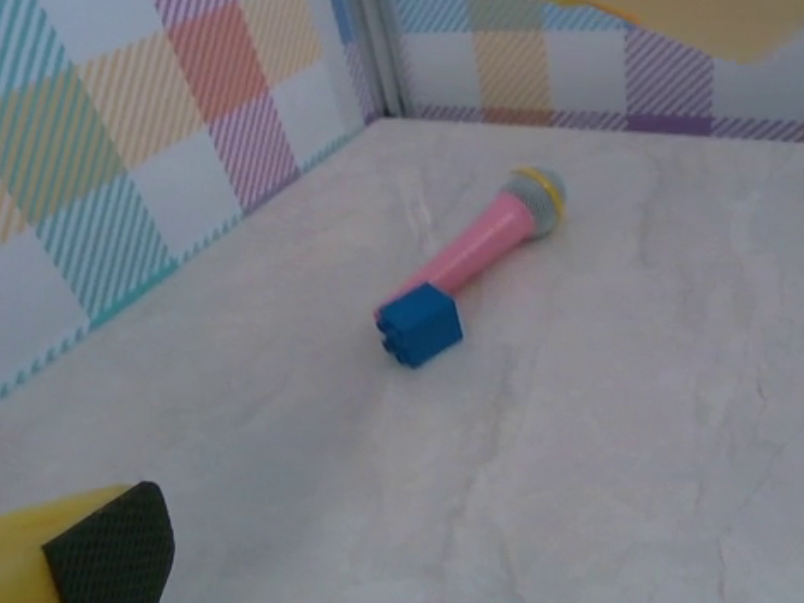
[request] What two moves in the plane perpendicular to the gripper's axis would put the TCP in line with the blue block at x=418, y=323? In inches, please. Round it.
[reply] It's 2 in left and 5 in down in the gripper's frame.
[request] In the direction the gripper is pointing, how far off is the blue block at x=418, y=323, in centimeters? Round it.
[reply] I'd say 28 cm.
